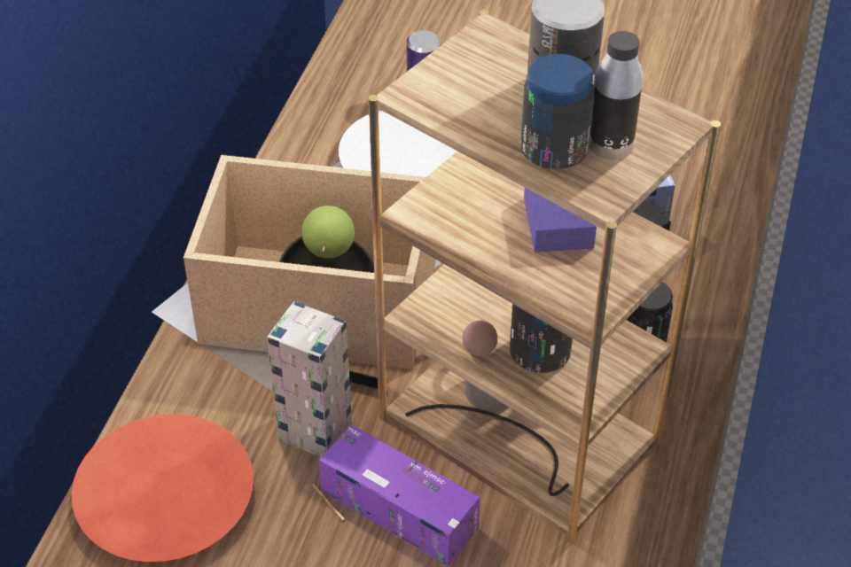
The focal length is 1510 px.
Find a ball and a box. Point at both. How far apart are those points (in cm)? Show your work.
Ball: pixel (480, 337), depth ≈ 178.8 cm
Box: pixel (400, 494), depth ≈ 182.8 cm
Gap in the image plane ≈ 21.3 cm
Depth gap = 182.8 − 178.8 = 4.0 cm
Distance = √(gap in the image plane² + depth gap²) = √(21.3² + 4.0²) = 21.7 cm
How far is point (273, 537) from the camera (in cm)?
186.5
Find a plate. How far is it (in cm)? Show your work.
Position in the image: (162, 487)
Edge pixels: (74, 514), (249, 461)
Size in pixels = √((249 − 74)² + (514 − 461)²) = 183 px
Actual size ≈ 22.4 cm
Distance = focal length × actual size / size in pixels = 1510 × 22.4 / 183 = 184.8 cm
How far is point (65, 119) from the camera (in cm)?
238.1
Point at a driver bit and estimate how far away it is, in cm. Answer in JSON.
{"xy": [328, 502], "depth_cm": 189.5}
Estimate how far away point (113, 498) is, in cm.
190.0
